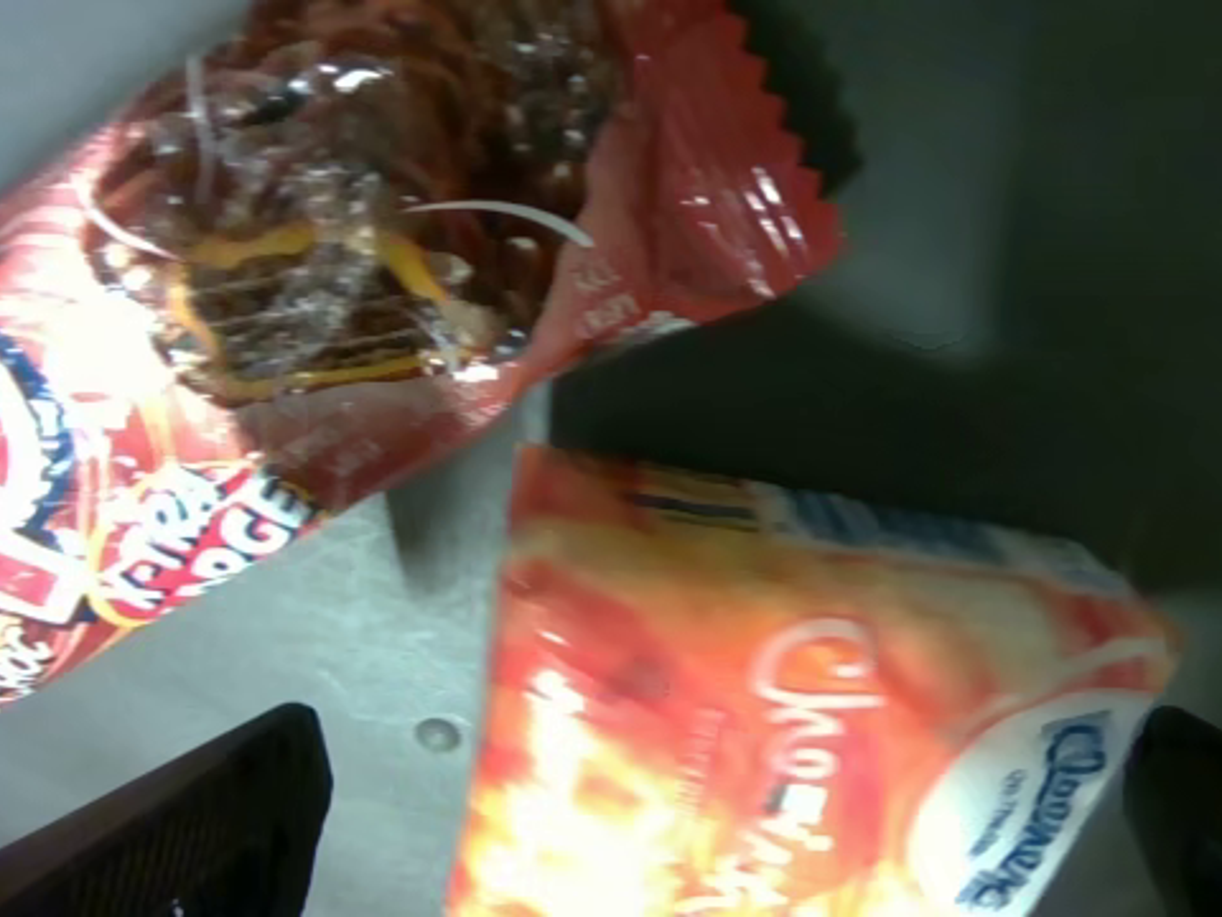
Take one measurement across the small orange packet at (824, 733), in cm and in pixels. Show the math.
Real size ≈ 6.6 cm
Opposite edges: (493, 680), (1106, 778)
Apparent size = √((1106 - 493)² + (778 - 680)²) = 621 px
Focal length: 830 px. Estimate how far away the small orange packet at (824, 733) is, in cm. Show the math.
Distance from the camera = focal length · real size / apparent size = 830 · 6.6 / 621 = 8.8 cm
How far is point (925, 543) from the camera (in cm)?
9.2
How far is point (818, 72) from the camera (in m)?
0.084
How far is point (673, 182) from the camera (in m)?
0.080
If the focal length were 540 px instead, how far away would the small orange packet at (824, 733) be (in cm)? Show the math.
Distance from the camera = focal length · real size / apparent size = 540 · 6.6 / 621 = 5.7 cm
